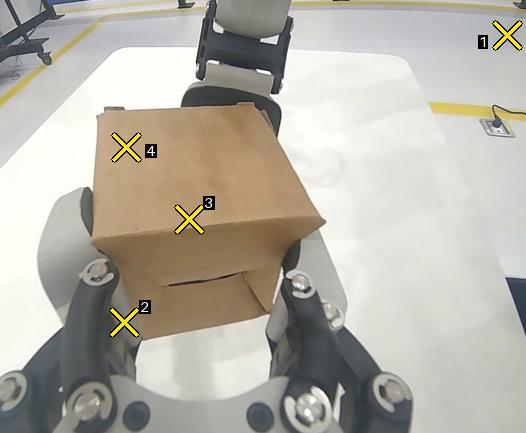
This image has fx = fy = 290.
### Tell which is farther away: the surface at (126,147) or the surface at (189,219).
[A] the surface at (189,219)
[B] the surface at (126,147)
B

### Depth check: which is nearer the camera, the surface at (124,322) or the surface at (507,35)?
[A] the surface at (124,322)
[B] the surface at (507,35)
A

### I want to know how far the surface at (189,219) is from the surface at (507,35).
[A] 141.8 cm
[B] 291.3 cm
B

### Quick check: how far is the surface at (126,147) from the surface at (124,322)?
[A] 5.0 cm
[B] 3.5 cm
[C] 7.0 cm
C

